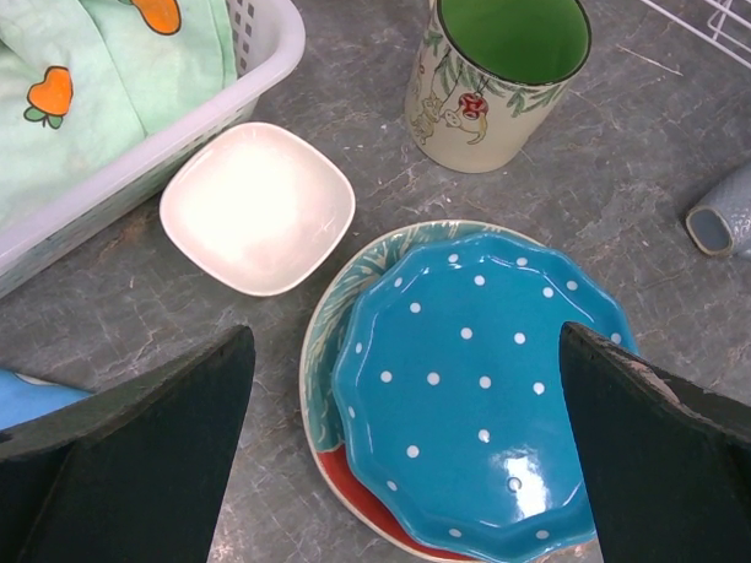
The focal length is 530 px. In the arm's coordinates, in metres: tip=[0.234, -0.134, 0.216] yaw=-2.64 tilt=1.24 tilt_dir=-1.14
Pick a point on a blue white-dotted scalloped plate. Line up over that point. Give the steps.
Blue white-dotted scalloped plate: at (447, 379)
Going straight down, the gripper lands at: (350, 402)
Gap right in the picture ≈ 0.060 m
Gap up in the picture ≈ 0.016 m
Picture right, in the arm's axes = (cos(yaw), sin(yaw)) = (cos(-2.64), sin(-2.64)) = (-0.877, -0.481)
Picture up, in the arm's axes = (-sin(yaw), cos(yaw)) = (0.481, -0.877)
Move = gap right * picture right + gap up * picture up = 0.060 * (-0.877, -0.481) + 0.016 * (0.481, -0.877) = (-0.045, -0.043) m
Goal = tip + move = (0.234, -0.134) + (-0.045, -0.043) = (0.189, -0.177) m
Distance to move = sqrt((-0.045)^2 + (-0.043)^2) = 0.062 m
Lined up before moving (within 0.02 m)? 0.062 >= 0.02, so no
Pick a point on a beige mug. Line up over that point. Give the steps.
Beige mug: at (504, 44)
Going straight down, the gripper lands at: (350, 402)
Gap right in the picture ≈ 0.104 m
Gap up in the picture ≈ 0.256 m
Picture right, in the arm's axes = (cos(yaw), sin(yaw)) = (cos(-2.64), sin(-2.64)) = (-0.877, -0.481)
Picture up, in the arm's axes = (-sin(yaw), cos(yaw)) = (0.481, -0.877)
Move = gap right * picture right + gap up * picture up = 0.104 * (-0.877, -0.481) + 0.256 * (0.481, -0.877) = (0.032, -0.275) m
Goal = tip + move = (0.234, -0.134) + (0.032, -0.275) = (0.266, -0.409) m
Distance to move = sqrt(0.032^2 + (-0.275)^2) = 0.277 m
Lined up before moving (within 0.02 m)? 0.277 >= 0.02, so no
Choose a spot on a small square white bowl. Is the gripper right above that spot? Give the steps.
Small square white bowl: at (259, 195)
Going straight down, the gripper lands at: (350, 402)
Gap right in the picture ≈ -0.063 m
Gap up in the picture ≈ 0.133 m
Picture right, in the arm's axes = (cos(yaw), sin(yaw)) = (cos(-2.64), sin(-2.64)) = (-0.877, -0.481)
Picture up, in the arm's axes = (-sin(yaw), cos(yaw)) = (0.481, -0.877)
Move = gap right * picture right + gap up * picture up = -0.063 * (-0.877, -0.481) + 0.133 * (0.481, -0.877) = (0.119, -0.086) m
Goal = tip + move = (0.234, -0.134) + (0.119, -0.086) = (0.353, -0.220) m
Distance to move = sqrt(0.119^2 + (-0.086)^2) = 0.147 m
Lined up (within 0.02 m)? 0.147 >= 0.02, so no
